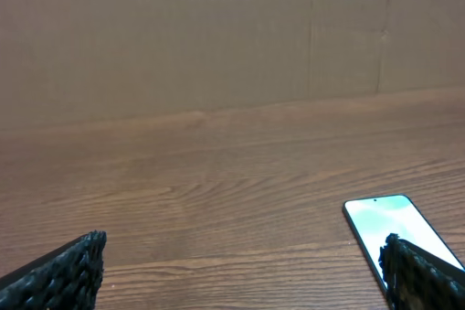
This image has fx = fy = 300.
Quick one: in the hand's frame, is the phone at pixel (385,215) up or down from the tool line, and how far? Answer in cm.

Down by 13.3cm.

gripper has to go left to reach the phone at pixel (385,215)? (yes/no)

No.

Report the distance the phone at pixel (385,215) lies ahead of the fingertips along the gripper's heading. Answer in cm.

18.0cm.

